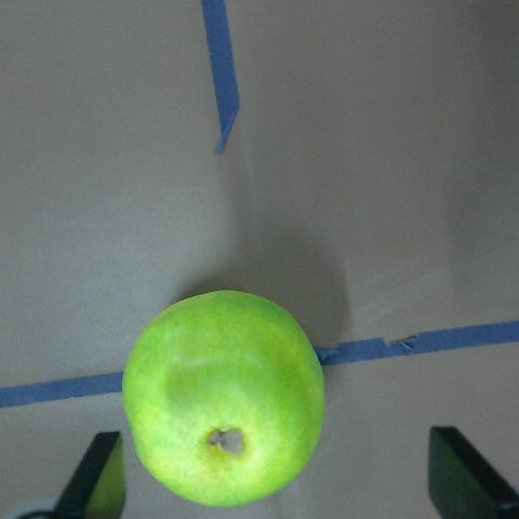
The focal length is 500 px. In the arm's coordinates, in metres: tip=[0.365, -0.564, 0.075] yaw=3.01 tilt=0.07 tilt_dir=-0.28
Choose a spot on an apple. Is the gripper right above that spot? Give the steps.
Apple: pixel (224, 397)
Going straight down, the gripper lands at: (273, 430)
Error right in the image: about -0.017 m
Error up in the image: about 0.012 m
Image right, in the arm's axes = (cos(yaw), sin(yaw)) = (cos(3.01), sin(3.01)) = (-0.991, 0.131)
Image up, in the arm's axes = (-sin(yaw), cos(yaw)) = (-0.131, -0.991)
Move = error right * image right + error up * image up = -0.017 * (-0.991, 0.131) + 0.012 * (-0.131, -0.991) = (0.015, -0.014) m
Target = tip + move = (0.365, -0.564) + (0.015, -0.014) = (0.380, -0.578) m
Distance to move = sqrt(0.015^2 + (-0.014)^2) = 0.021 m
Lined up (within 0.02 m)? 0.021 >= 0.02, so no
